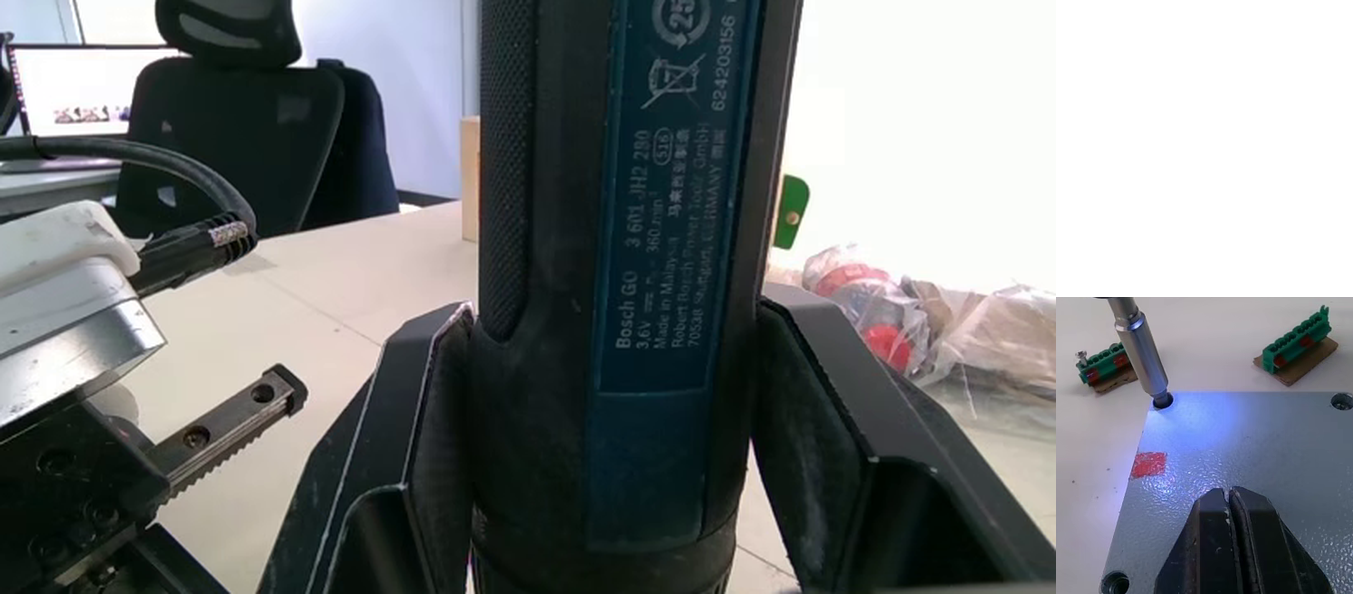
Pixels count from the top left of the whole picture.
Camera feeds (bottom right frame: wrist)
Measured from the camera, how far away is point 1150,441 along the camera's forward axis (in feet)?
0.420

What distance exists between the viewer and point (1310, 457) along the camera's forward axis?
11.3cm

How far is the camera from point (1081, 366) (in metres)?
0.222

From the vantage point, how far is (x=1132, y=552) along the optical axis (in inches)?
3.97

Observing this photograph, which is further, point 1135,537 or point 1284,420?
point 1284,420

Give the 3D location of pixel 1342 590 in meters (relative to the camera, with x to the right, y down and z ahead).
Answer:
(0.034, 0.036, 0.086)

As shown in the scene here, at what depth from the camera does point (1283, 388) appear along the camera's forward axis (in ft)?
0.717

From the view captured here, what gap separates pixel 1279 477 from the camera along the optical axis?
0.362 ft

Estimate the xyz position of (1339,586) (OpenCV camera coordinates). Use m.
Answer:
(0.034, 0.035, 0.087)

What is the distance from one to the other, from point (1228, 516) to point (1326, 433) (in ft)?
0.178

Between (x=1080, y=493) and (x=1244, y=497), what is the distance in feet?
0.414

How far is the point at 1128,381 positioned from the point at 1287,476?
154 millimetres

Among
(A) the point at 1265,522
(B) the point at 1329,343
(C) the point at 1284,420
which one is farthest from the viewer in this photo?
(B) the point at 1329,343

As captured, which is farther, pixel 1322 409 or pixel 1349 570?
pixel 1322 409

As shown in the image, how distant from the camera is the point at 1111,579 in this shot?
0.319 ft

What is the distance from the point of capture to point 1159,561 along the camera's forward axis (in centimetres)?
9.7

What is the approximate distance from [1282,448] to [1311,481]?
1.5cm
